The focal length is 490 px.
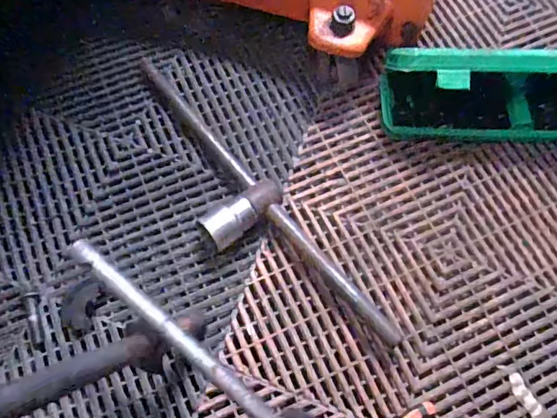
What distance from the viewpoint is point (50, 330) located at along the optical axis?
50.9 centimetres

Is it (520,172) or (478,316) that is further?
(520,172)

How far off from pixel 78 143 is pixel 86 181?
0.055m

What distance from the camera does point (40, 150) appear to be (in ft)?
1.938

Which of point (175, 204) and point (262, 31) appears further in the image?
point (262, 31)

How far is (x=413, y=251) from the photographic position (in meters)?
0.560

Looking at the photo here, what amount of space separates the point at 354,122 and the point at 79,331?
1.333 ft

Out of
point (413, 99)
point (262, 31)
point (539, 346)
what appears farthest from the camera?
point (262, 31)

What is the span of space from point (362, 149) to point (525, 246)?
218 millimetres

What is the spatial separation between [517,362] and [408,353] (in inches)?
4.57

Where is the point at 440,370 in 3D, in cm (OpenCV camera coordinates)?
(16.8, 16.7, 51.3)

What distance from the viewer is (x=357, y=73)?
637 millimetres

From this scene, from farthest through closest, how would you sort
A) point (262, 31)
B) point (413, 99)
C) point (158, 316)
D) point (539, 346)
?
1. point (262, 31)
2. point (413, 99)
3. point (539, 346)
4. point (158, 316)

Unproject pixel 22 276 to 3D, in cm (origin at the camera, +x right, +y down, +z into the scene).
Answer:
(-28.2, 7.4, 53.3)

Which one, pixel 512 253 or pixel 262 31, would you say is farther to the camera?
pixel 262 31

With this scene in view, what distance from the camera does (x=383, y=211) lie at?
58.3 centimetres

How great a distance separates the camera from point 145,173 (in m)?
0.586

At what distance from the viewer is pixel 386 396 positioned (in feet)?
1.648

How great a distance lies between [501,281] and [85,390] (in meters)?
0.459

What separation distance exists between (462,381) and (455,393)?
0.046 feet

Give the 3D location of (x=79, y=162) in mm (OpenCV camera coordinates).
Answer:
(-242, -56, 588)

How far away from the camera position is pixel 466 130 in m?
0.613

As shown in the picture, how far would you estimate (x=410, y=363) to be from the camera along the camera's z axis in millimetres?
514
